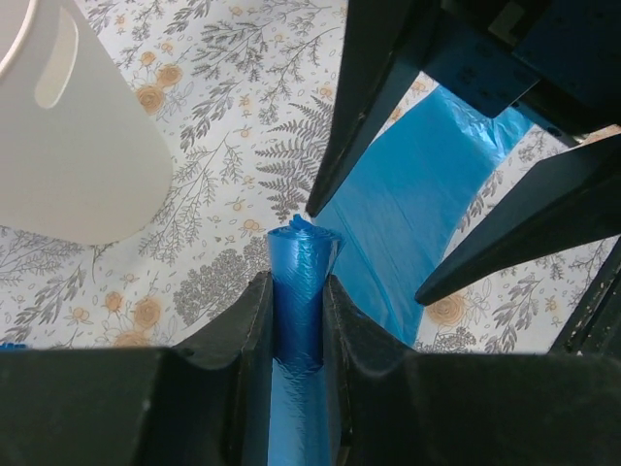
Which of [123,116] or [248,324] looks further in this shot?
[123,116]

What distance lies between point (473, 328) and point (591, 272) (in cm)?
14.2

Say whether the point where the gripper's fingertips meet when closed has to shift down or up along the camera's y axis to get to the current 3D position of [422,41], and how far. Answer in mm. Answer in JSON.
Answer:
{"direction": "up", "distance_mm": 84}

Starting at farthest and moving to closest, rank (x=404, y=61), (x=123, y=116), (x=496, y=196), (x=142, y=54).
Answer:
1. (x=142, y=54)
2. (x=496, y=196)
3. (x=123, y=116)
4. (x=404, y=61)

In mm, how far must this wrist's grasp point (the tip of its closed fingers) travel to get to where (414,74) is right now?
97

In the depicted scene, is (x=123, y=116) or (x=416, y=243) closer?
(x=123, y=116)

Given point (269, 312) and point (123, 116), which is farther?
point (123, 116)

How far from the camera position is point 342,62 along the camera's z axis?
12.2cm

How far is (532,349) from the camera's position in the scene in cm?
38.1

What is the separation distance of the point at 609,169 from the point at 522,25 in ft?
0.168

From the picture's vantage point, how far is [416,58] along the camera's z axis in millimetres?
137

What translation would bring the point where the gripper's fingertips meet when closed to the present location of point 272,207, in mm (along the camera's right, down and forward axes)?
(-32, -50, 269)

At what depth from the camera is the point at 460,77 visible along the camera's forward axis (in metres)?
0.147

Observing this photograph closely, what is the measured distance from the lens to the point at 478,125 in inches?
17.11

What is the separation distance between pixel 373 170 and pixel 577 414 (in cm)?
39.7

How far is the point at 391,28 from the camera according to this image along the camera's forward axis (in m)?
0.105

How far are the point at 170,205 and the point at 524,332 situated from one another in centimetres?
39.8

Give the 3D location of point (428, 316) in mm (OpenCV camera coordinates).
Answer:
(129, 81, 390)

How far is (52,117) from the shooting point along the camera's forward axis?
0.730 ft

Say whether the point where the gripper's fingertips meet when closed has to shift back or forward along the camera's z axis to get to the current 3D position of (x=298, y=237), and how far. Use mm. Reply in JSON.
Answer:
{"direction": "back", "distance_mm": 20}

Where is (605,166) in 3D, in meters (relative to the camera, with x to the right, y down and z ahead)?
(0.078, -0.018, 0.097)

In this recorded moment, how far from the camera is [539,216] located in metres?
0.114

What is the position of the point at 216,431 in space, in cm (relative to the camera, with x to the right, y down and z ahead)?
(-1.1, 2.6, 5.0)

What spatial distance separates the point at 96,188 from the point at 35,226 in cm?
6.6

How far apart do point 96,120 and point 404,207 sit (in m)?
0.296

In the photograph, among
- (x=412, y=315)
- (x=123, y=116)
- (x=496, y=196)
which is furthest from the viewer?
(x=496, y=196)

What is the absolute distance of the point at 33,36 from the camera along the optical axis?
0.191 meters
